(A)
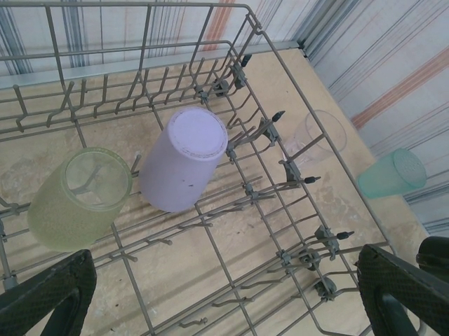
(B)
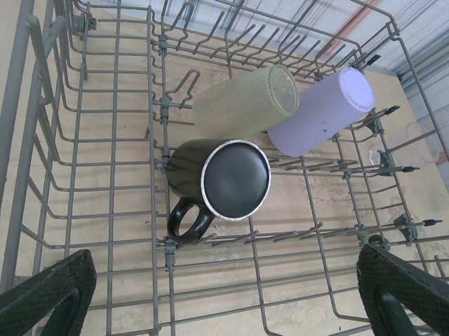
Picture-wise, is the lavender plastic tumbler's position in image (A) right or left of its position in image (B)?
left

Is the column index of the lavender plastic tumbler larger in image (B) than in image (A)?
yes

